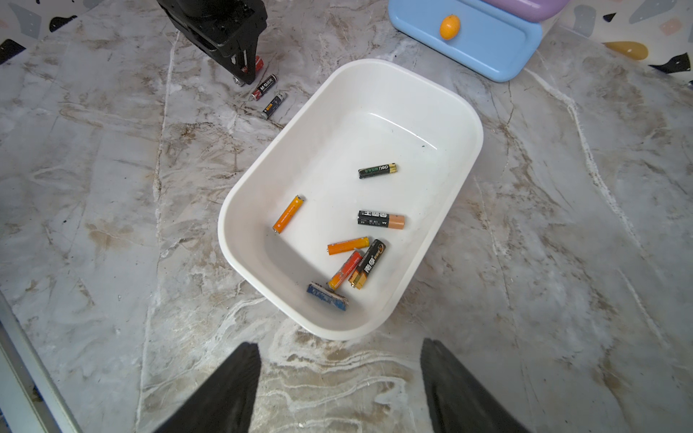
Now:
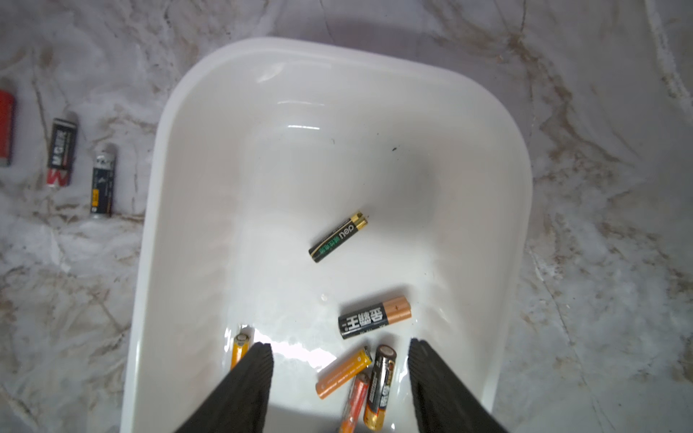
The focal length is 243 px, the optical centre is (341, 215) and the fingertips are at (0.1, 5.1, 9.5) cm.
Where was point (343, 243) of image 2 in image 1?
[379, 176]
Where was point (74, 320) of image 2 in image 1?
[217, 155]
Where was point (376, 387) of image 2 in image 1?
[366, 258]
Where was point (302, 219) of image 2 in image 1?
[359, 158]
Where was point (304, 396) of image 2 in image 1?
[316, 251]
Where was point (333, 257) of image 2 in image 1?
[370, 181]
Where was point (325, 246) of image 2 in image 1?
[369, 170]
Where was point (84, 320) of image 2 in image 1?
[221, 158]
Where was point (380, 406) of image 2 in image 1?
[364, 270]
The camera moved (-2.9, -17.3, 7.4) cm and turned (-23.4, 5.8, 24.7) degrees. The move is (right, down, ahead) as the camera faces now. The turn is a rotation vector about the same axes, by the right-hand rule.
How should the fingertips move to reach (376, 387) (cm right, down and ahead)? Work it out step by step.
Same point in image 1: (366, 258)
Lens distortion: small
Corrected for the turn = (366, 258) rotated by (23.4, -5.8, -24.7) degrees = (336, 151)
Disparity in y = 151 - 387 = -236 px
Pixels from centre = 151 - 215 = -64 px
Depth = (focal length * move down - pixels from centre * move ahead) / disparity = (243 * (-17.3) - (-64) * 7.4) / (-236) = (-4203.9 - (-473.6)) / (-236) = -3730.3 / (-236) = 15.8 cm
Right of the camera ~ 2.3 cm
Down from the camera ~ 10.5 cm
From the fingertips = (right, down, depth) - fingertips = (2.3, 10.5, 15.8) - (0.1, 5.1, 9.5) = (2.2, 5.4, 6.3) cm
Between the fingers? no
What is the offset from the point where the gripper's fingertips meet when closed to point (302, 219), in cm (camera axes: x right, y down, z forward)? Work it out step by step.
Same point in image 1: (359, 158)
Lens distortion: small
Corrected for the turn = (359, 158) rotated by (23.4, -5.8, -24.7) degrees = (281, 40)
Disparity in y = 40 - 219 = -179 px
Pixels from centre = 40 - 215 = -175 px
Depth = (focal length * move down - pixels from centre * move ahead) / disparity = (243 * (-17.3) - (-175) * 7.4) / (-179) = (-4203.9 - (-1295)) / (-179) = -2908.9 / (-179) = 16.3 cm
Right of the camera = (x - centre x) * depth / focal length = (302 - 341) * 16.3 / 243 = -2.6 cm
Down from the camera = (y - centre y) * depth / focal length = (219 - 215) * 16.3 / 243 = 0.3 cm
From the fingertips = (right, down, depth) - fingertips = (-2.6, 0.3, 16.3) - (0.1, 5.1, 9.5) = (-2.7, -4.8, 6.8) cm
Between the fingers? no
